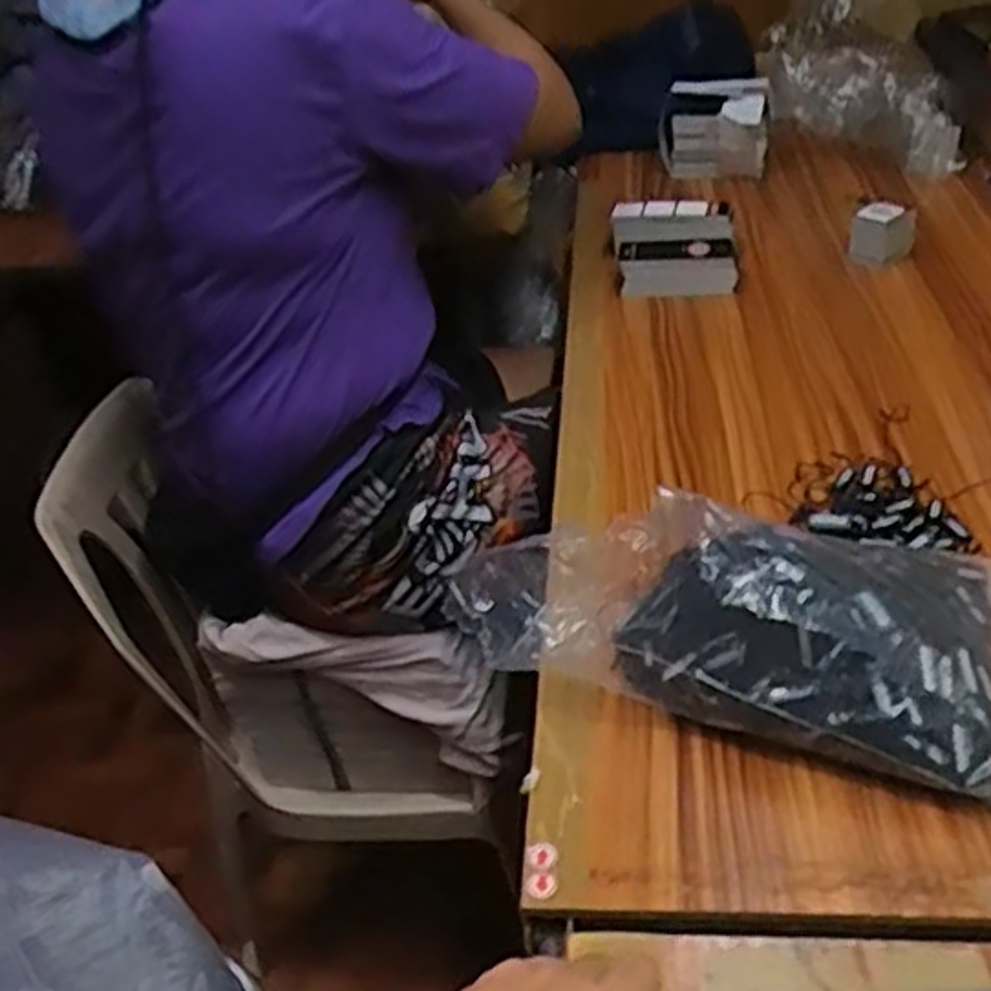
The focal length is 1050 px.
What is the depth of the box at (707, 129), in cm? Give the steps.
Edges: (658, 129), (768, 128)
Physical size ≈ 13.2 cm
Apparent size = √((768 - 658)² + (129 - 128)²) = 110 px
Depth = focal length · physical size / apparent size = 1050 · 13.2 / 110 = 126.0 cm
